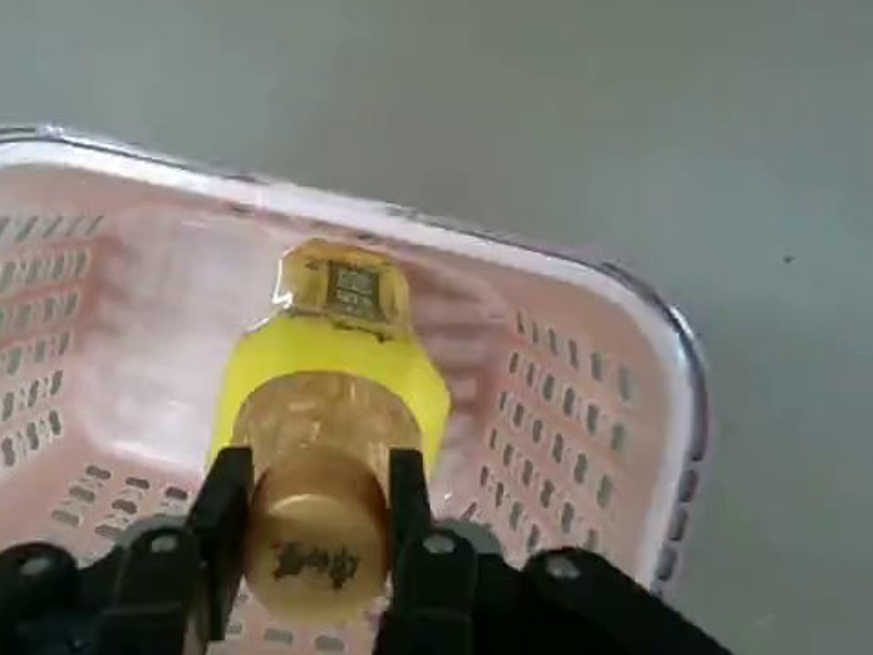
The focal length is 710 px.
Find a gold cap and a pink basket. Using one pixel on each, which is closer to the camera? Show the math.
Gold cap: pixel (317, 524), depth ≈ 13.4 cm
Pink basket: pixel (50, 289), depth ≈ 35.1 cm
Depths: 13.4 < 35.1
Answer: gold cap
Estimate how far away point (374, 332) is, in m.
0.195
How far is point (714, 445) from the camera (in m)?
0.431
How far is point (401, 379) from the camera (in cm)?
18.4
